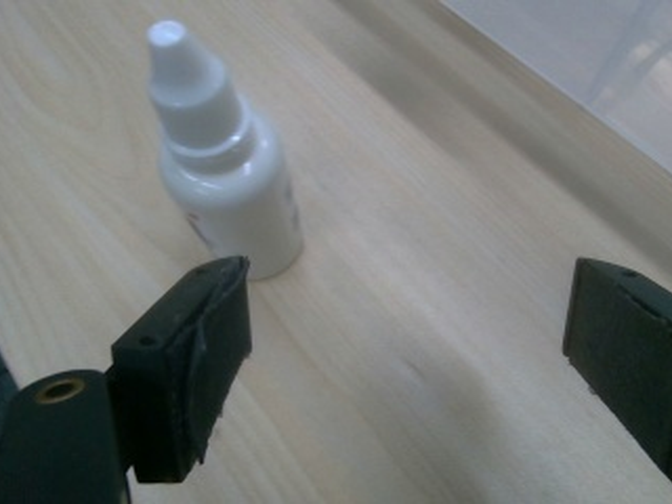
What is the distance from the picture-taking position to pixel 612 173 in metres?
0.164

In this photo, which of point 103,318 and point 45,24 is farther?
point 45,24

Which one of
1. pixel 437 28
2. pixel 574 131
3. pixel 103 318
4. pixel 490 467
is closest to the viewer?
pixel 490 467

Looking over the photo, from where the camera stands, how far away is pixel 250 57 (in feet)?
0.622

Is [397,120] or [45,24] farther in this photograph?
[45,24]

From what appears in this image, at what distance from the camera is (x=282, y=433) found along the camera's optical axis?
13.5 cm

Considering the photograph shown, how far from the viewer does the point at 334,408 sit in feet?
0.449

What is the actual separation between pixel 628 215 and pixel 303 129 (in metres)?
0.124

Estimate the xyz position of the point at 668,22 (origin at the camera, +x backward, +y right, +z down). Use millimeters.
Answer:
(-191, 147, -101)

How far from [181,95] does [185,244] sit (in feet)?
0.259

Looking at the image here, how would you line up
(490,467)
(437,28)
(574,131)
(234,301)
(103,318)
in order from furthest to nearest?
1. (437,28)
2. (574,131)
3. (103,318)
4. (490,467)
5. (234,301)

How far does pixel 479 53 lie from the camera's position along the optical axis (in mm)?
187

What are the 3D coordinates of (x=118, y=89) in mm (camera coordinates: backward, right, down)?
(-186, -86, -65)

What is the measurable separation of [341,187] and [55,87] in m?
0.123

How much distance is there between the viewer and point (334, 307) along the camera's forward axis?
0.487 ft

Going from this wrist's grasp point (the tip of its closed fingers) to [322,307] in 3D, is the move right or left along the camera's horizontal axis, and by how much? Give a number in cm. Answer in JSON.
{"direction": "left", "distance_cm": 2.0}

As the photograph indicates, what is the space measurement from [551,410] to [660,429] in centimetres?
6.9

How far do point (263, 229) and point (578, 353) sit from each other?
0.270 ft

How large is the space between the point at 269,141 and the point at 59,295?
0.310ft

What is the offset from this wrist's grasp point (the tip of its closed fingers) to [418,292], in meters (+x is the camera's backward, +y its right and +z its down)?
(-0.038, 0.012, 0.005)

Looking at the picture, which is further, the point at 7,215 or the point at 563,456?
the point at 7,215

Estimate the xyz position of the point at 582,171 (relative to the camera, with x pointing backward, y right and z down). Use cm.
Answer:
(-16.5, 9.2, -3.0)

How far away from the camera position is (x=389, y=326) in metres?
0.145

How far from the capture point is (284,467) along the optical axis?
131 mm

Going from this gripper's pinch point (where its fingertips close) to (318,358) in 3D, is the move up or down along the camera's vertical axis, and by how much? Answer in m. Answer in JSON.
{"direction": "down", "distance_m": 0.024}

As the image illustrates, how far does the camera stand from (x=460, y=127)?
173mm

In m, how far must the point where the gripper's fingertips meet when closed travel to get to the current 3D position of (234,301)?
0.042
